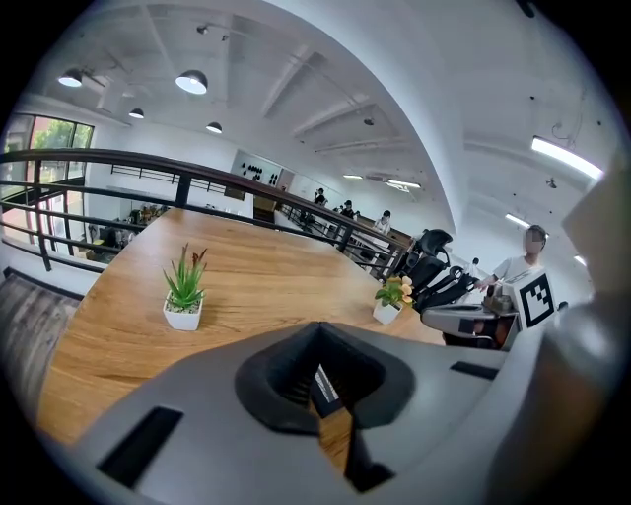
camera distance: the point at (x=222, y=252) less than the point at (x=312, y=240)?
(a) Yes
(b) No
(a)
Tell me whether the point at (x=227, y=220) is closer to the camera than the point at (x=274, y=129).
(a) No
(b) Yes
(b)
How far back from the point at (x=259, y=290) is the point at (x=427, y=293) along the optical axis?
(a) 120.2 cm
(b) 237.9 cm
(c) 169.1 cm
(a)
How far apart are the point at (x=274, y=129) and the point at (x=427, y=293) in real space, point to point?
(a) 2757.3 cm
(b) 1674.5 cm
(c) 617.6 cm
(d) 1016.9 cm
(c)
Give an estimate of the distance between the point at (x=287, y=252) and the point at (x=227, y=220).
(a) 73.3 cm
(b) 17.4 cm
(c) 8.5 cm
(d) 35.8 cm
(d)
